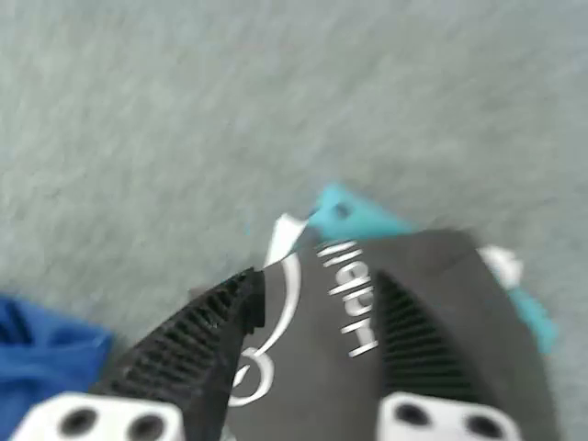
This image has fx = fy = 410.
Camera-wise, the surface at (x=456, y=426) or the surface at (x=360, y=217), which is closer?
the surface at (x=456, y=426)
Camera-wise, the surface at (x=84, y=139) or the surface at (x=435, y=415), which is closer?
the surface at (x=435, y=415)
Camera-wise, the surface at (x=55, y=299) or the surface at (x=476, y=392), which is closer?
the surface at (x=476, y=392)
